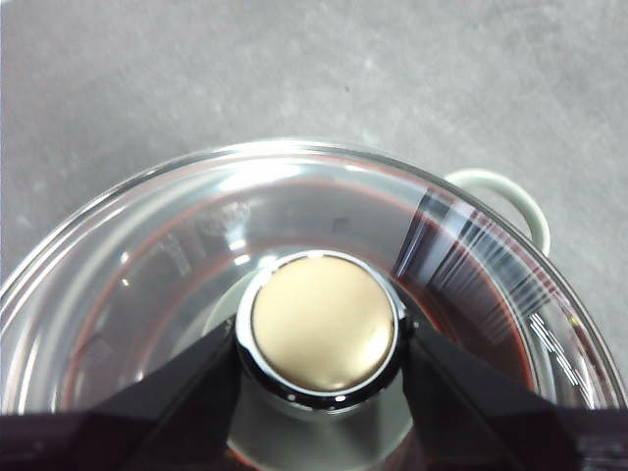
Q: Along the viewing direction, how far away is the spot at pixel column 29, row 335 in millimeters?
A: 170
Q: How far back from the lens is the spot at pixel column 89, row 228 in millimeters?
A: 184
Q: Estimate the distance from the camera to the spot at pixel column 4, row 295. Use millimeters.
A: 165
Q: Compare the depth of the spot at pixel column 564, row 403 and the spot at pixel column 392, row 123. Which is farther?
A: spot at pixel column 392, row 123
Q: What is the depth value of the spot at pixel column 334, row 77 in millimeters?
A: 445
